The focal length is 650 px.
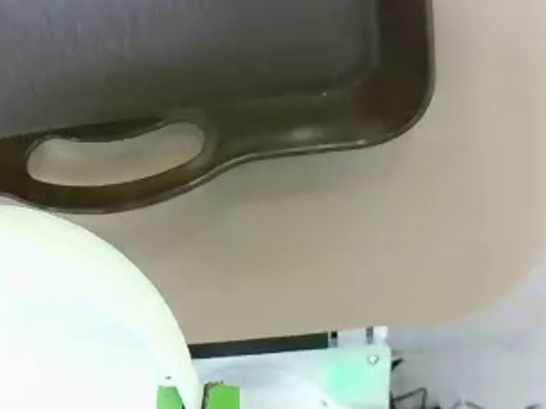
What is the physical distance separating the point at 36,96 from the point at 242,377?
326 millimetres

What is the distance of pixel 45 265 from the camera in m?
0.133

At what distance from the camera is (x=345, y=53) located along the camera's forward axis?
0.291 metres

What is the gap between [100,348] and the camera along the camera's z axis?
0.146m

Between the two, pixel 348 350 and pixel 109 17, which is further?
pixel 348 350

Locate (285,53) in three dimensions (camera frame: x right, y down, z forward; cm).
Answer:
(0.7, -6.8, 29.0)

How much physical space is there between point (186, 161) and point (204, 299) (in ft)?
0.284

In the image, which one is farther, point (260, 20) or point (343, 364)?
point (343, 364)

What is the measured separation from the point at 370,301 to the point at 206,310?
0.291 ft

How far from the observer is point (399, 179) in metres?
0.320

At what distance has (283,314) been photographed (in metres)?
0.350

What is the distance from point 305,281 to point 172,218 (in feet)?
0.254

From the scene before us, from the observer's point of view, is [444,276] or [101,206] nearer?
[101,206]

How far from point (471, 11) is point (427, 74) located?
4.6cm

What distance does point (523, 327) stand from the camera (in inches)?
58.02

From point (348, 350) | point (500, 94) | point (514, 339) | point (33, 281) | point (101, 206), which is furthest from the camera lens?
point (514, 339)

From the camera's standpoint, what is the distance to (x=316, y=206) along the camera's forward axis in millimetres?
324

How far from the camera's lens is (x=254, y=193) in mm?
320

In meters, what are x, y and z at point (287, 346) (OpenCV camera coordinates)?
(0.013, 0.116, 0.527)

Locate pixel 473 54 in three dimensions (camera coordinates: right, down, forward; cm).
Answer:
(9.5, -7.1, 29.5)

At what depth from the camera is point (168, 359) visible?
0.443 ft

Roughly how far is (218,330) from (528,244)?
176 millimetres

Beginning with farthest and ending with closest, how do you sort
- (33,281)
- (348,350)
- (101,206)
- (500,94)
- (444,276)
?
(348,350)
(444,276)
(500,94)
(101,206)
(33,281)
